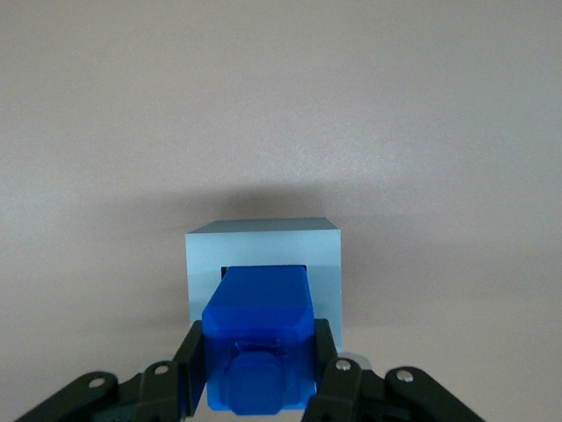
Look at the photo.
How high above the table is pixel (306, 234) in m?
Its height is 0.079 meters.
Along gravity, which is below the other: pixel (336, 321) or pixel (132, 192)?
It's pixel (132, 192).
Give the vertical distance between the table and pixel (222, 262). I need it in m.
It's 0.079 meters up.
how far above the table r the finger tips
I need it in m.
The tips are 0.120 meters up.
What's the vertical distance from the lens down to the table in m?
The camera is at 0.271 meters.
